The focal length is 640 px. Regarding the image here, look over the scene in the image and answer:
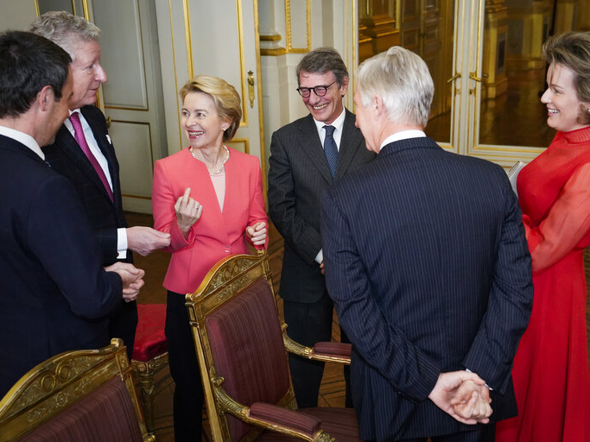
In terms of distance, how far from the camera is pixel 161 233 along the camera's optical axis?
2.10m

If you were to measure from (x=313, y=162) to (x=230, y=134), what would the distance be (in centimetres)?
35

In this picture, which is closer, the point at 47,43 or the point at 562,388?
the point at 47,43

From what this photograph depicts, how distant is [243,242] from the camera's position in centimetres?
252

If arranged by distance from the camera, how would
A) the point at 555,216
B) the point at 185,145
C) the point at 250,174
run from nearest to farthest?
the point at 555,216 → the point at 250,174 → the point at 185,145

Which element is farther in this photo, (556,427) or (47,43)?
(556,427)

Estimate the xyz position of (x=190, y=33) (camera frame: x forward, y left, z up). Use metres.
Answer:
(5.19, 0.85, 1.52)

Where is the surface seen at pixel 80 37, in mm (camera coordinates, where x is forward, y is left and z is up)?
(2114, 703, 602)

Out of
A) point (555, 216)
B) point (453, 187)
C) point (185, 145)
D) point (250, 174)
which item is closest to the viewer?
point (453, 187)

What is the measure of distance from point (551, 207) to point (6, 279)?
1.70 meters

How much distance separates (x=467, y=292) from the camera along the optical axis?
161cm

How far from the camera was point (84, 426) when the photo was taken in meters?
1.49

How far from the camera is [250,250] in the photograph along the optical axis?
299 centimetres

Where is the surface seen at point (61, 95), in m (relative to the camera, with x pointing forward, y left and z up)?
(1.71, 0.62, 0.33)

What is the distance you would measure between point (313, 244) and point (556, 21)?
4.21 meters

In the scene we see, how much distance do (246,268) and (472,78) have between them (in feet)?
13.6

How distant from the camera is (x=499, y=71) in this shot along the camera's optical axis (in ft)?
19.1

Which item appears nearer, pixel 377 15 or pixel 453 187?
pixel 453 187

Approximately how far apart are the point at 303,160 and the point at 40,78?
1.09m

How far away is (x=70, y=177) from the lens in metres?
2.08

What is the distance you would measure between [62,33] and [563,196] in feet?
5.59

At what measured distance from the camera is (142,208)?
6.01 m

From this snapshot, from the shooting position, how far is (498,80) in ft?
19.1
